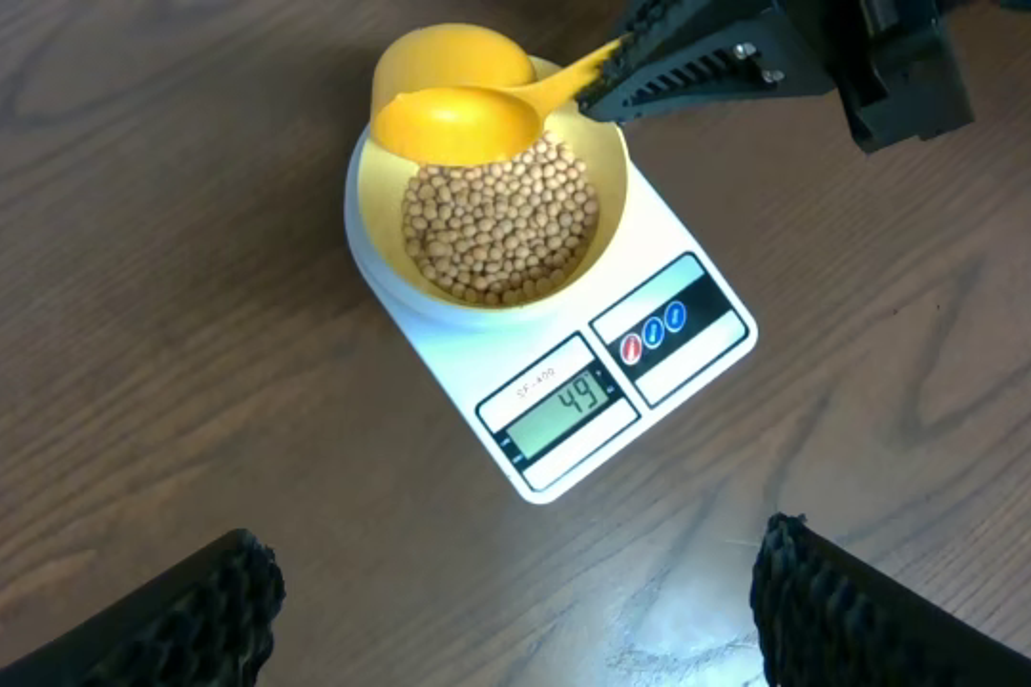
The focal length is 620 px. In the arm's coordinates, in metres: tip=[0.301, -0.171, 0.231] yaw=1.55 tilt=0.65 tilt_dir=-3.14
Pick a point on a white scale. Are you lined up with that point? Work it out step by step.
White scale: at (667, 363)
Going straight down, the gripper lands at: (522, 497)
Gap right in the picture ≈ 0.075 m
Gap up in the picture ≈ 0.068 m
Picture right, in the arm's axes = (cos(yaw), sin(yaw)) = (cos(1.55), sin(1.55)) = (0.021, 1.000)
Picture up, in the arm's axes = (-sin(yaw), cos(yaw)) = (-1.000, 0.021)
Move = gap right × picture right + gap up × picture up = 0.075 × (0.021, 1.000) + 0.068 × (-1.000, 0.021) = (-0.066, 0.076) m
Goal = tip + move = (0.301, -0.171) + (-0.066, 0.076) = (0.235, -0.095) m
Length of the move = √((-0.066)² + 0.076²) = 0.101 m
Lined up (within 0.02 m)? 0.101 ≥ 0.02, so no
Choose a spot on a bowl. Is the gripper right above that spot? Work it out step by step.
Bowl: at (611, 191)
Going straight down, the gripper lands at: (522, 497)
Gap right in the picture ≈ 0.040 m
Gap up in the picture ≈ 0.138 m
Picture right, in the arm's axes = (cos(yaw), sin(yaw)) = (cos(1.55), sin(1.55)) = (0.021, 1.000)
Picture up, in the arm's axes = (-sin(yaw), cos(yaw)) = (-1.000, 0.021)
Move = gap right × picture right + gap up × picture up = 0.040 × (0.021, 1.000) + 0.138 × (-1.000, 0.021) = (-0.137, 0.043) m
Goal = tip + move = (0.301, -0.171) + (-0.137, 0.043) = (0.164, -0.128) m
Length of the move = √((-0.137)² + 0.043²) = 0.144 m
Lined up (within 0.02 m)? 0.144 ≥ 0.02, so no
